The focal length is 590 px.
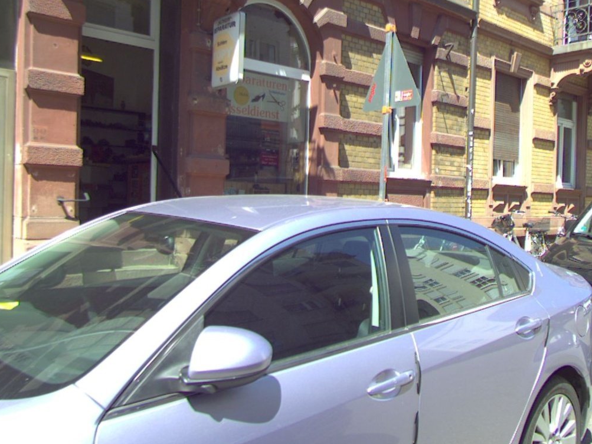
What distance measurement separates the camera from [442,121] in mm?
9936

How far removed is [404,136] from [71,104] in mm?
6410

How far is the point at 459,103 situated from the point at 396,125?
1.16 m

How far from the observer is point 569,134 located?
13.7 m

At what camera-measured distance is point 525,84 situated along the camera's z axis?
37.8 feet

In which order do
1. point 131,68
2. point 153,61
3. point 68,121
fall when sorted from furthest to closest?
point 68,121 > point 131,68 > point 153,61

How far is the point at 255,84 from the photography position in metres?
8.24

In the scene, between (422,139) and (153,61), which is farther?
(422,139)

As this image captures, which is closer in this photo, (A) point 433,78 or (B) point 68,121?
(A) point 433,78

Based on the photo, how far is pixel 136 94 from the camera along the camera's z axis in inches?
273

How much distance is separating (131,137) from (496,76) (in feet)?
24.2

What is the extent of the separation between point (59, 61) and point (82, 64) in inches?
18.2

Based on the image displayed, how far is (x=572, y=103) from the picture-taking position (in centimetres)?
1320

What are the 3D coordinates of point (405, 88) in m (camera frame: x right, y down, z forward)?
(1.83, -2.15, 9.70)

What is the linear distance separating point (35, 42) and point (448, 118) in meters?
6.80

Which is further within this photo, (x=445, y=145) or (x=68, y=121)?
(x=68, y=121)

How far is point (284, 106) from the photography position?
319 inches

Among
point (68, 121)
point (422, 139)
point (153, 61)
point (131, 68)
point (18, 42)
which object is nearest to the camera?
point (18, 42)

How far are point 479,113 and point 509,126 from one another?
134cm

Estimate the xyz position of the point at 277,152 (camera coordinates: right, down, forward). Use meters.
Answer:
(-0.26, -0.93, 8.11)

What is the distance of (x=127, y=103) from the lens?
6.99 meters

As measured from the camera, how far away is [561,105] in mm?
13712

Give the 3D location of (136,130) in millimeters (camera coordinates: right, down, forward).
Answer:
(-1915, -1056, 6974)
